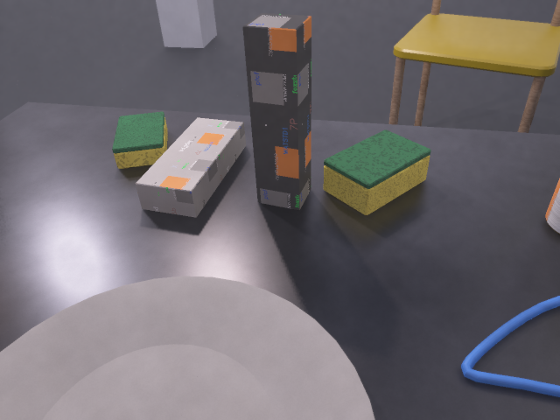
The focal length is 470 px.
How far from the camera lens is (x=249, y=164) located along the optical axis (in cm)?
53.1

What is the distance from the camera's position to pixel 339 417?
276mm

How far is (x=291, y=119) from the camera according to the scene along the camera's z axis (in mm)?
401

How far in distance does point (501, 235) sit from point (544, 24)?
141.0 cm

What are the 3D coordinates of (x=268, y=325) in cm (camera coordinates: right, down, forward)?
(-0.8, 8.2, 33.4)

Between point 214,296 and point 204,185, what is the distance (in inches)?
5.59

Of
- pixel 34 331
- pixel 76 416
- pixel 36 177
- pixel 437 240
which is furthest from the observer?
pixel 36 177

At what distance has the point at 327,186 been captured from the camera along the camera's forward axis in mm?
474

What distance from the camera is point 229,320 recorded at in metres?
0.34

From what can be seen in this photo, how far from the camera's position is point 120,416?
0.29 metres

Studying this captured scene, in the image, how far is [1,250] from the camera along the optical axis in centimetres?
42.9

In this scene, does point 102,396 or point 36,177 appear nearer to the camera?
point 102,396

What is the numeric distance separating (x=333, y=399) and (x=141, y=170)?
0.35 meters

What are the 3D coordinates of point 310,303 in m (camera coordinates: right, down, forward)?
(0.024, 0.073, 0.364)

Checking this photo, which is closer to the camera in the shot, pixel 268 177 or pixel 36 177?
pixel 268 177

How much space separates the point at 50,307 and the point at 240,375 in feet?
0.56

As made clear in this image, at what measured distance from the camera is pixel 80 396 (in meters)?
0.30
